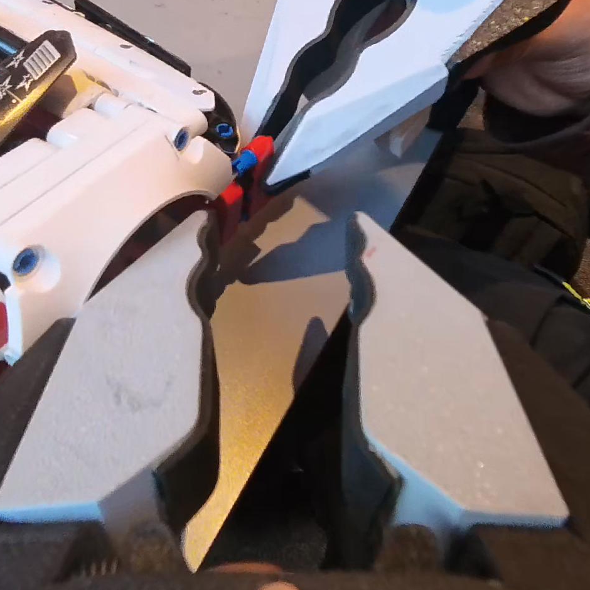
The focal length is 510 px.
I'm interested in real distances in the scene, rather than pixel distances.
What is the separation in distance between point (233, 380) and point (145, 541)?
0.103m

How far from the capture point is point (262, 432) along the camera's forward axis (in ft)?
0.513

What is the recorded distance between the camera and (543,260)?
662 mm

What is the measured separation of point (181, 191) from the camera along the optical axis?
11.7cm

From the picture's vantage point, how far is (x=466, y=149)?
679 millimetres

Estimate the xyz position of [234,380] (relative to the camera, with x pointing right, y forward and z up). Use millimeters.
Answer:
(-20, 164, -27)

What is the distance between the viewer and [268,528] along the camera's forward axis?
0.147 metres

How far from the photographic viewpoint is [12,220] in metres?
0.093

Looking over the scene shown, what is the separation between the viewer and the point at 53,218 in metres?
0.096

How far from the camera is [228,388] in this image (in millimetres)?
162

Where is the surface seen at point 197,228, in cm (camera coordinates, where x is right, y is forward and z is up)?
(-2.4, 12.0, 1.6)

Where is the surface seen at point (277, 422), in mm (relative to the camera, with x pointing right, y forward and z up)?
(-6, 158, -39)

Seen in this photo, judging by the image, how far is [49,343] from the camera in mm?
88
